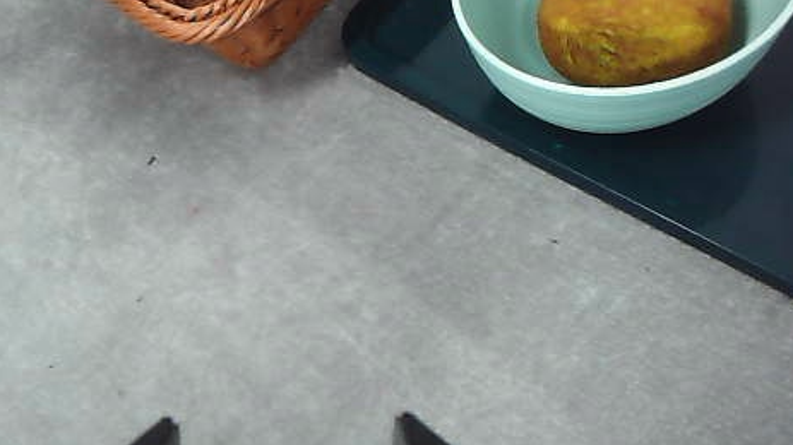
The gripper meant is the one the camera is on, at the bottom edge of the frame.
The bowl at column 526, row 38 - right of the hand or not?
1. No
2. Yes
2. Yes
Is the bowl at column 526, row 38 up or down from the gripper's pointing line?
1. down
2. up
2. up
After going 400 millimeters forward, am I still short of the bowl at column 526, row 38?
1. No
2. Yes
1. No
